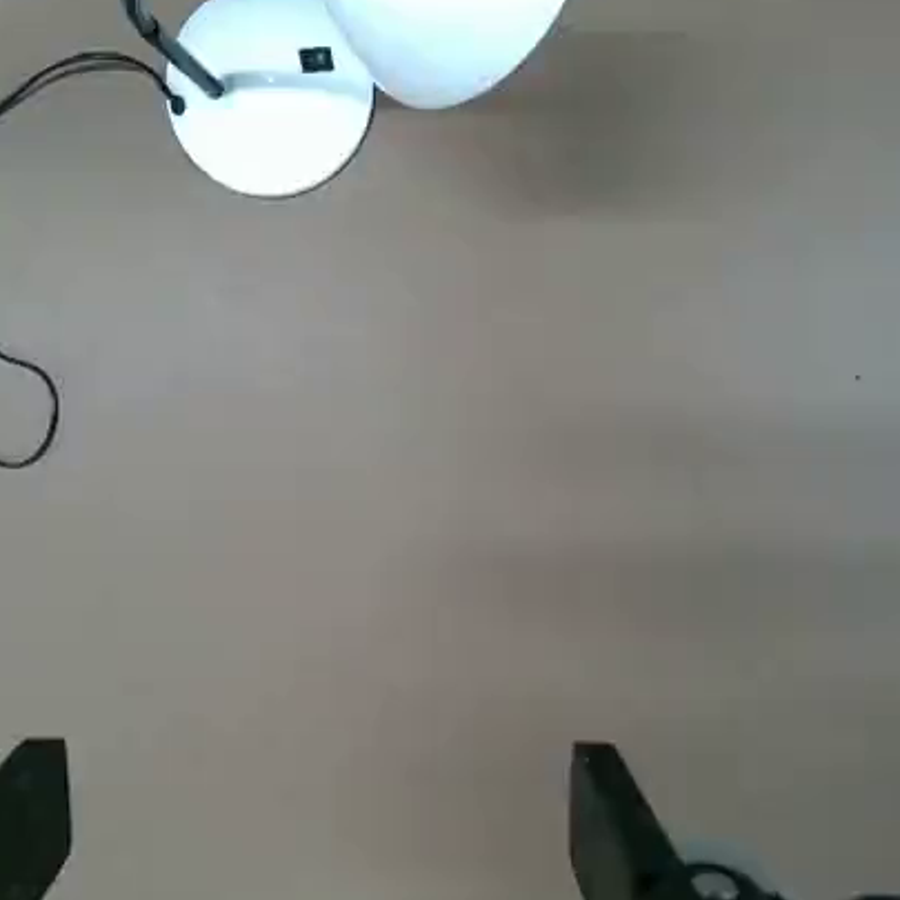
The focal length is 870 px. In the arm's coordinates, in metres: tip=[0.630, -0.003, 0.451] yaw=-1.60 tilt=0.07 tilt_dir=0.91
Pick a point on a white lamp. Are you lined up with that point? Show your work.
White lamp: at (414, 14)
Going straight down, the gripper lands at: (406, 493)
Gap right in the picture: about 0.012 m
Gap up in the picture: about 0.199 m
Picture right, in the arm's axes = (cos(yaw), sin(yaw)) = (cos(-1.60), sin(-1.60)) = (-0.029, -1.000)
Picture up, in the arm's axes = (-sin(yaw), cos(yaw)) = (1.000, -0.029)
Move = gap right * picture right + gap up * picture up = 0.012 * (-0.029, -1.000) + 0.199 * (1.000, -0.029) = (0.199, -0.018) m
New position = tip + move = (0.630, -0.003) + (0.199, -0.018) = (0.829, -0.021) m
Length of the move = sqrt(0.199^2 + (-0.018)^2) = 0.200 m
Lined up (within 0.02 m)? 0.200 >= 0.02, so no
